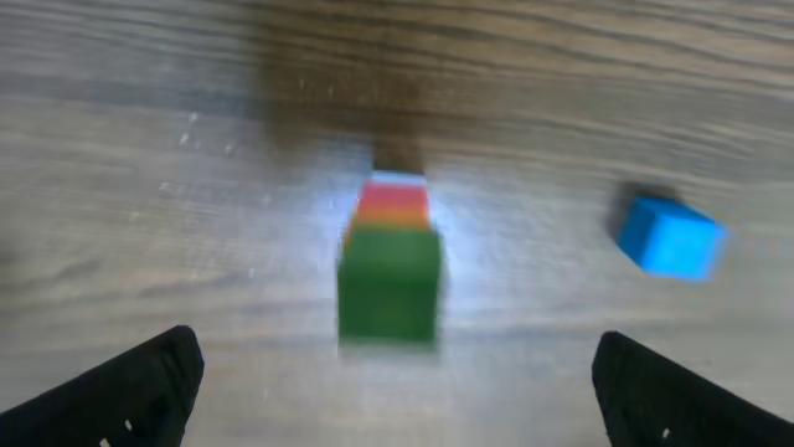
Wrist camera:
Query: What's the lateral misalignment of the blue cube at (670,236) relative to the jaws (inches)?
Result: Right 4.5 inches.
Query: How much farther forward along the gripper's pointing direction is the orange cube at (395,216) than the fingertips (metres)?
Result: Roughly 0.044 metres.
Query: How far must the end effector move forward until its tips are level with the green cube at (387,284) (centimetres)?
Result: Roughly 1.2 centimetres.
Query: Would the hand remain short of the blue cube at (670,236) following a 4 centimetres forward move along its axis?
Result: Yep.
